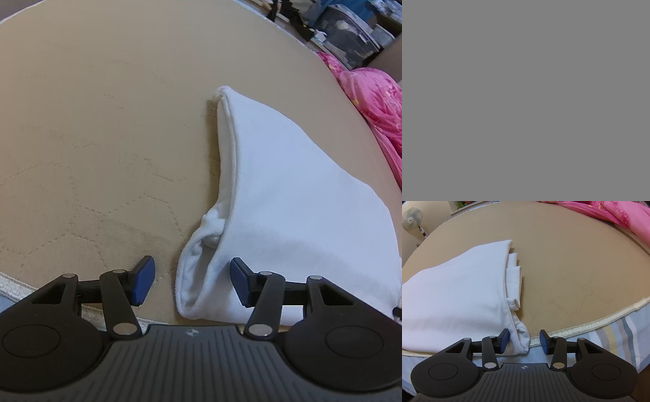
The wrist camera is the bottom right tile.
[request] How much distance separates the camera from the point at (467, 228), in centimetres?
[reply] Roughly 48.8 cm
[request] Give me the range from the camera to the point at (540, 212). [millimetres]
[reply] Roughly 513 mm
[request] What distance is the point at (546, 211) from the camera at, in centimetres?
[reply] Roughly 51.5 cm
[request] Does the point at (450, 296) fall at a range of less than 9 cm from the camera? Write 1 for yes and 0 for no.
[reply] 0
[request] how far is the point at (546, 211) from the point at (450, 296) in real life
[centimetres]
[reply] Roughly 67.3 cm
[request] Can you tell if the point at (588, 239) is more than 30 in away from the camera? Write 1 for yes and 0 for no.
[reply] 0
